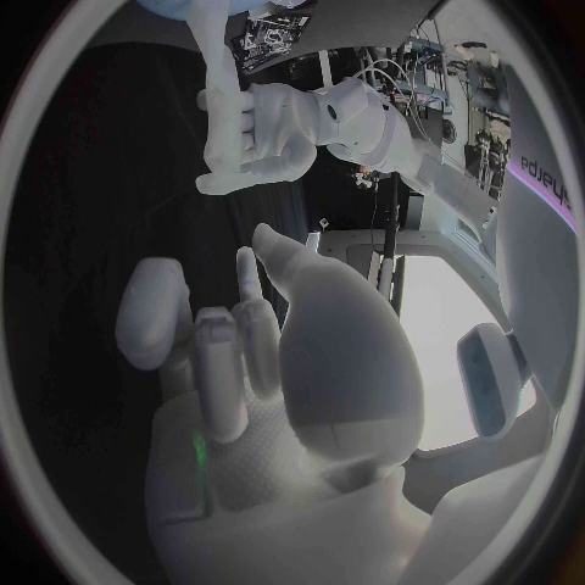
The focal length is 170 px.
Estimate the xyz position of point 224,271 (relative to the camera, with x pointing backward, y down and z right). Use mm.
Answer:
(-852, -93, -342)

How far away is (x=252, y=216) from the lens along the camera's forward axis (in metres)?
1.088

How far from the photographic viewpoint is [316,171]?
2.490 meters

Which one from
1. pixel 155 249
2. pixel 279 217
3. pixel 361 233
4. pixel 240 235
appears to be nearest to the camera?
pixel 155 249

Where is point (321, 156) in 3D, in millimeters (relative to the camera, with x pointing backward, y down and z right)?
(-2323, -1796, 554)

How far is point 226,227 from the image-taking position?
32.97 inches

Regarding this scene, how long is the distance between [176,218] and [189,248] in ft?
0.387

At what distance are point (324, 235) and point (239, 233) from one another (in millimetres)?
2330

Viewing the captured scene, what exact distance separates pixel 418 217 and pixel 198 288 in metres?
3.598

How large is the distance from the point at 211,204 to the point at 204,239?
15.4cm

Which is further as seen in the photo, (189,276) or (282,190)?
(282,190)

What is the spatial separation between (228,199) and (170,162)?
371 millimetres

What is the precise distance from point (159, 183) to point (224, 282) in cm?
51.6

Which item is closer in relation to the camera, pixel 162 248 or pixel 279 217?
pixel 162 248

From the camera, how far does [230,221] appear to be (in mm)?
869

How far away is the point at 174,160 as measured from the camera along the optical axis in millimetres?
508

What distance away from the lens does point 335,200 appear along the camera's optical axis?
2713mm

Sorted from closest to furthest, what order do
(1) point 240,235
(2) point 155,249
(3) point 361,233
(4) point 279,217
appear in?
(2) point 155,249, (1) point 240,235, (4) point 279,217, (3) point 361,233

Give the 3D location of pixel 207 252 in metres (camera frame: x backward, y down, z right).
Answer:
(-0.726, -0.152, -0.384)

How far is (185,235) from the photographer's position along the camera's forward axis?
1.998 feet

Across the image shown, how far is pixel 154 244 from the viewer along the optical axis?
0.482 meters

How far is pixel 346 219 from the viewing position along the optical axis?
2864 millimetres
